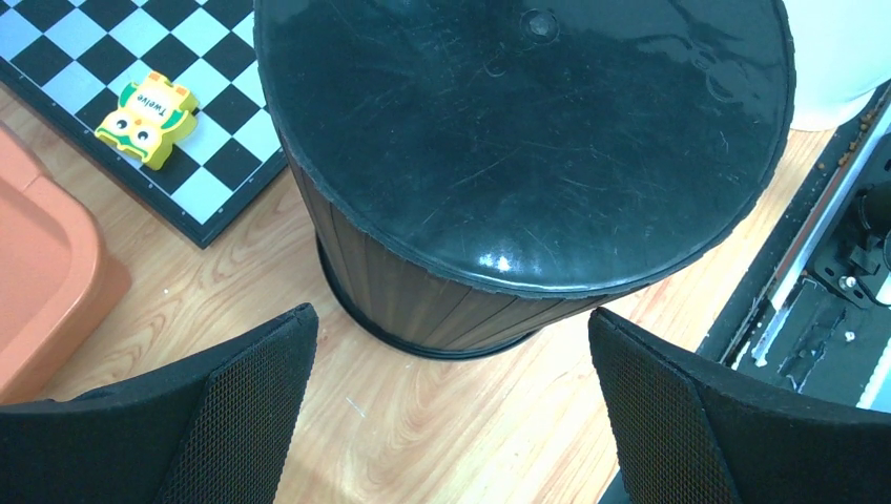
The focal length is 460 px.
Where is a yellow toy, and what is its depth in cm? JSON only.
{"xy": [152, 121], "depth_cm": 36.0}
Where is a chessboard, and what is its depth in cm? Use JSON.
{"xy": [82, 46], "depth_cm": 38.3}
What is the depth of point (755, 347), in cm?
42.7
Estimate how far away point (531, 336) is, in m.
0.390
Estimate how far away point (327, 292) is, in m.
0.390
